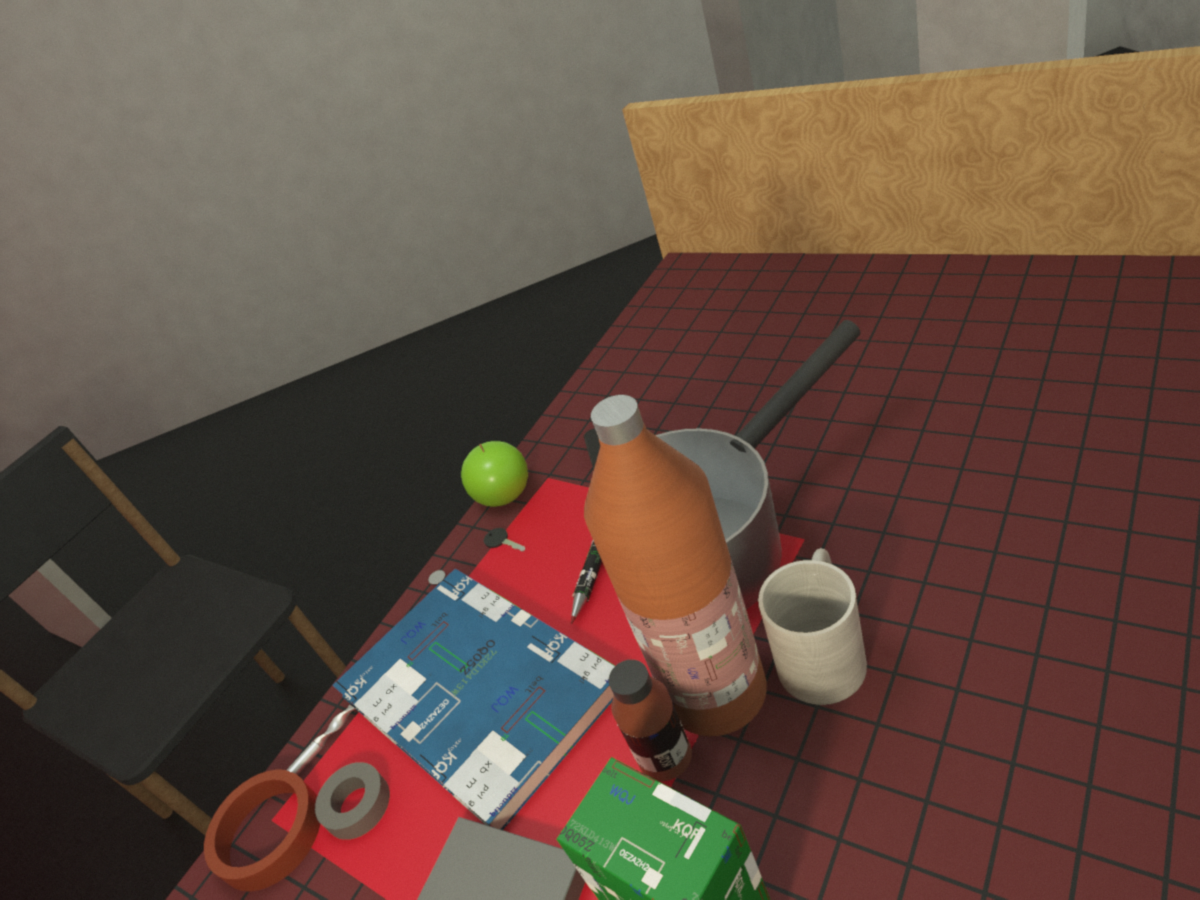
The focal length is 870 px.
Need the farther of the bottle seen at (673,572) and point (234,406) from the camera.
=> Point (234,406) sits farther back.
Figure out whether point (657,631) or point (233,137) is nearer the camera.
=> The closer one is point (657,631).
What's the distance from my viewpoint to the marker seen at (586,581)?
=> About 85.0 centimeters from the camera.
